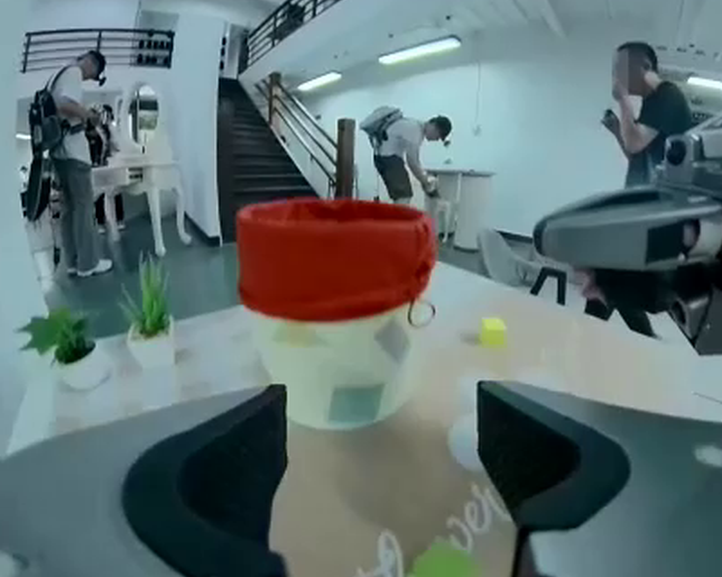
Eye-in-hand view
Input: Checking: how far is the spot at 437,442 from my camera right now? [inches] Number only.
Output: 9.0
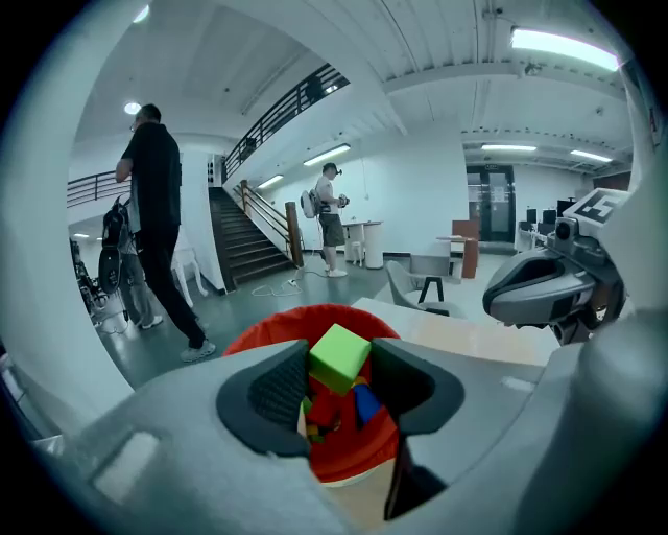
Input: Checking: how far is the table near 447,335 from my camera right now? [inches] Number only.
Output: 13.5
